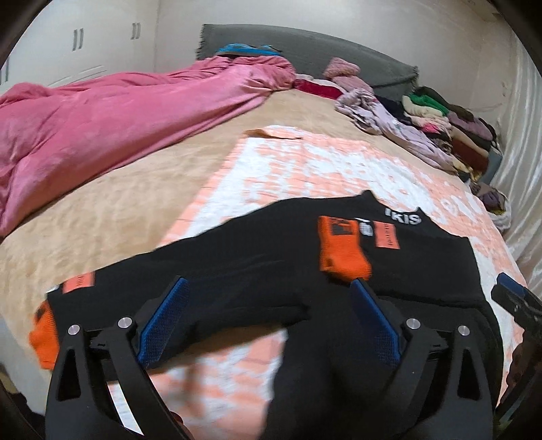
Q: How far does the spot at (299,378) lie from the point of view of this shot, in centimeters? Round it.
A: 12 centimeters.
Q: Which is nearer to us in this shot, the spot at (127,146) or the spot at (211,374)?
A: The spot at (211,374).
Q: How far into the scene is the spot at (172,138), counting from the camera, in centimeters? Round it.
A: 43 centimeters.
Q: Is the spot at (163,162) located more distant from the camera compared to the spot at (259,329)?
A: Yes.
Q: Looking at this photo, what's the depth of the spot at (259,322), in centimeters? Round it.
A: 16 centimeters.
